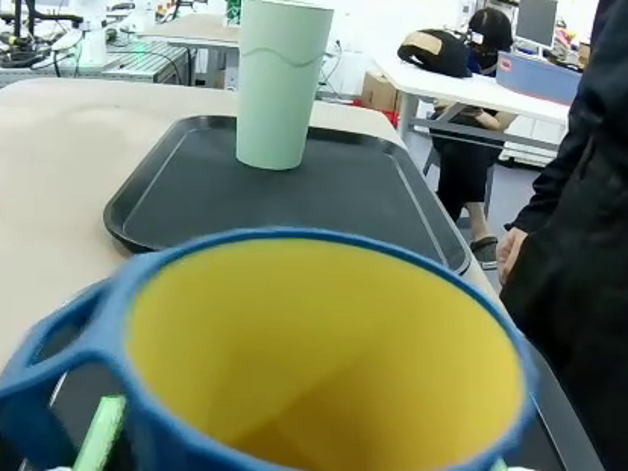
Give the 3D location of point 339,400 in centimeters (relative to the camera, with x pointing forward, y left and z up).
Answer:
(13.2, -0.6, -4.1)

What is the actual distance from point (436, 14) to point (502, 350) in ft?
16.215

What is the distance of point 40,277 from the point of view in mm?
309

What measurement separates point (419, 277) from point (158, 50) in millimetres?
2116

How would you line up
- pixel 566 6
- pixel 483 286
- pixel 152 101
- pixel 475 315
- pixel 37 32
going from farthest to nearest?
1. pixel 566 6
2. pixel 37 32
3. pixel 152 101
4. pixel 483 286
5. pixel 475 315

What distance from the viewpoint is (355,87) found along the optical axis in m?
4.707

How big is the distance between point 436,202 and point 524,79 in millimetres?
1133

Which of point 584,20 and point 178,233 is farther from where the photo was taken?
point 584,20

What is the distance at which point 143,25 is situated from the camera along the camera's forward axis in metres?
2.197

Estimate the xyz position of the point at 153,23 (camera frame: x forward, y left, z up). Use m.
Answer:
(2.320, 0.722, 0.978)

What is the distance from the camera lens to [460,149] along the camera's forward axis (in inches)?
80.83

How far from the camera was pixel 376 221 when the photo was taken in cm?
44.9

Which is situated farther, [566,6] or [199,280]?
[566,6]

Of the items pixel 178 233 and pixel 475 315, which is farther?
pixel 178 233

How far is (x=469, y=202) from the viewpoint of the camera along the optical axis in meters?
2.227

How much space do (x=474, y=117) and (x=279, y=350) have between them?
2.082m

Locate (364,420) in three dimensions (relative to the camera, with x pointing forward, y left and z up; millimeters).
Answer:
(129, -13, -45)

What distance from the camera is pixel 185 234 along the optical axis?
381 mm

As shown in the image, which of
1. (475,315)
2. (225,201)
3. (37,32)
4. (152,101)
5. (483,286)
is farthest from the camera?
(37,32)

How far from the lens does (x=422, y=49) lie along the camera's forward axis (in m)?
1.423

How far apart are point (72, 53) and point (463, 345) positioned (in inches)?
69.25

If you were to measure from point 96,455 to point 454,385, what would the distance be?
2.95 inches

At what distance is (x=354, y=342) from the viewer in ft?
0.413
